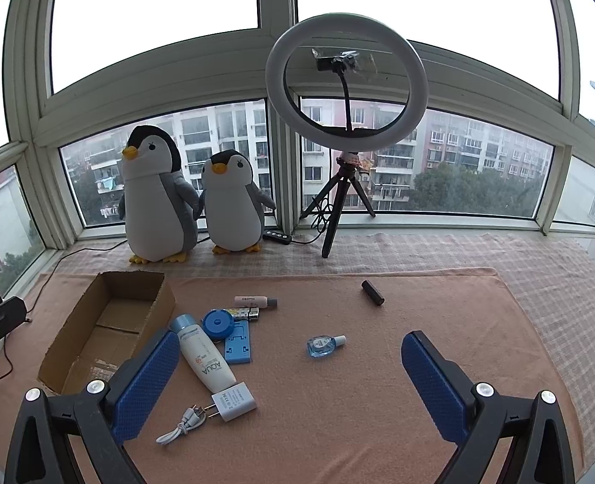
Distance from the surface at (x=460, y=174) to the surface at (x=421, y=288)?

~14.8 inches

How far away from the viewer does the surface at (x=421, y=288) sit?

~18.0 inches

i need the depth for the surface at (x=460, y=174)

~23.9 inches

Depth check: is the surface at (x=391, y=463) in front of the surface at (x=389, y=157) from the camera's point of view? Yes or no?

yes

Please determine whether the surface at (x=86, y=266) is closer to the camera than the surface at (x=468, y=66). Yes or no?

no

What's the as-the-crow-flies distance from the surface at (x=389, y=157) to the surface at (x=86, y=266)?

~32.5 inches

Camera-to-surface at (x=329, y=152) range?

~23.1 inches

